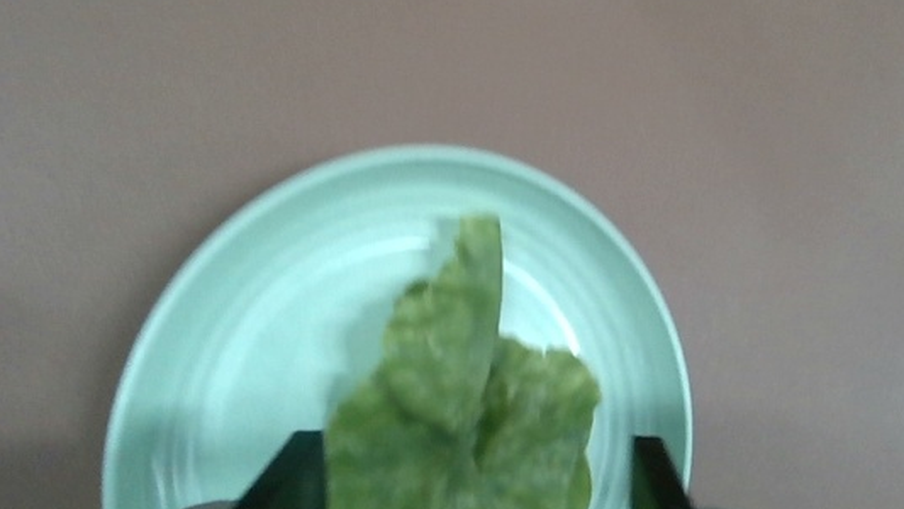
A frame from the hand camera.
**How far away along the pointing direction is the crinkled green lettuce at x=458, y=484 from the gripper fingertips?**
about 3.9 centimetres

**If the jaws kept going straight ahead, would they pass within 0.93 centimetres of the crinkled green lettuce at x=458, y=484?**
no

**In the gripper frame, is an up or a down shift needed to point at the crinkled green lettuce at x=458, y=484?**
down

